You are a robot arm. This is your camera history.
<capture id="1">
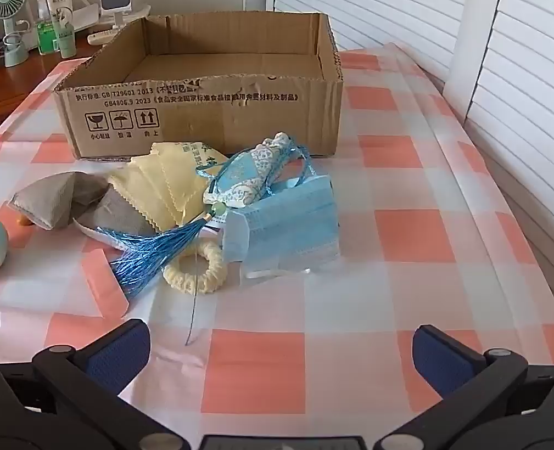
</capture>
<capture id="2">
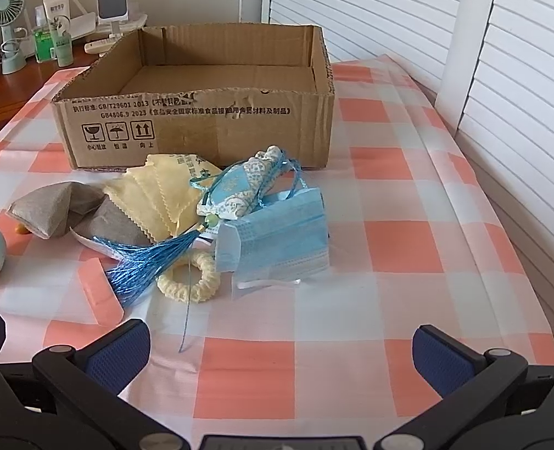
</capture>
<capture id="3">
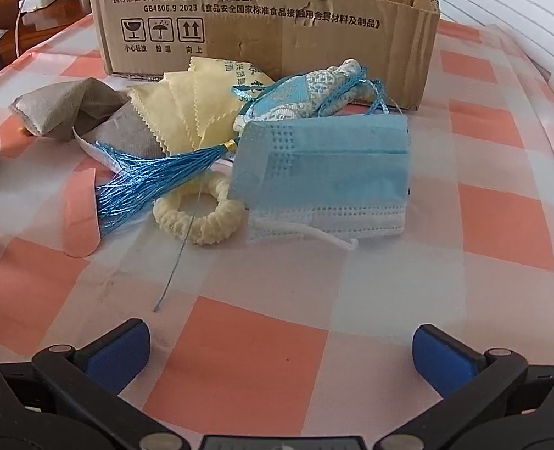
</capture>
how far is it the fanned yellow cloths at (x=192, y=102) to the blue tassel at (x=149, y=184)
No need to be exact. roughly 69 mm
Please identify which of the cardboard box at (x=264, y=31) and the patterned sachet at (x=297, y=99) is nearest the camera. the patterned sachet
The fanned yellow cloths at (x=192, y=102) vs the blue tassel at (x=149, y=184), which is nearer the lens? the blue tassel
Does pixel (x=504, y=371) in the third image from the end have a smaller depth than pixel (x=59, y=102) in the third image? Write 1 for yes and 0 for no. 1
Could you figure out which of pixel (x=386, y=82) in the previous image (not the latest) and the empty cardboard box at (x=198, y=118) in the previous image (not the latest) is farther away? pixel (x=386, y=82) in the previous image (not the latest)
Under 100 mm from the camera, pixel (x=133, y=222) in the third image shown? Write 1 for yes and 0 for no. 0
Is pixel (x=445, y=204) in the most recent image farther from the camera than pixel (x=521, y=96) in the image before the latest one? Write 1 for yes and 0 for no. 0
